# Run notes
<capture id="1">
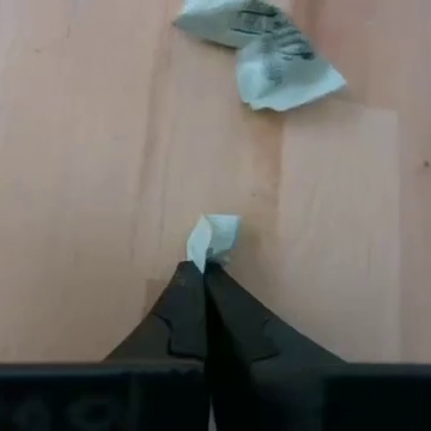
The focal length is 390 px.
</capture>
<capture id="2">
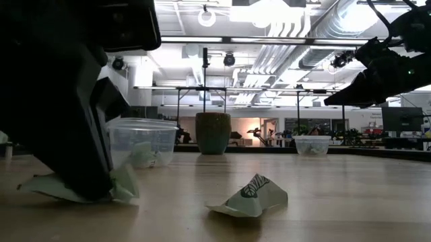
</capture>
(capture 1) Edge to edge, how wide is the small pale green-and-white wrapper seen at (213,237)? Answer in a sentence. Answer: I'd put it at 0.011m.
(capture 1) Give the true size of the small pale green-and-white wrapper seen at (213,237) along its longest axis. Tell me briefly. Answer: Around 0.015m long.
